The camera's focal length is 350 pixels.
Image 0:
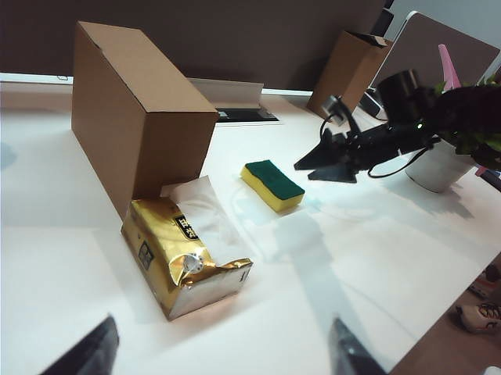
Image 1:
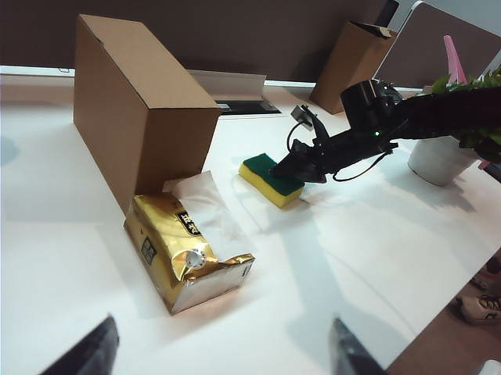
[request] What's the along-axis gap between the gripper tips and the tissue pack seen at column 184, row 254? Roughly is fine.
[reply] Approx. 232 millimeters.
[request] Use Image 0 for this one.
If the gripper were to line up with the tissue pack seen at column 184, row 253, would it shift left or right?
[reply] Pretty sure it's left.
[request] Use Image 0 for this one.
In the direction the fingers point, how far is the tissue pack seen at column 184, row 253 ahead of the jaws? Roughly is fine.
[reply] About 234 millimeters.
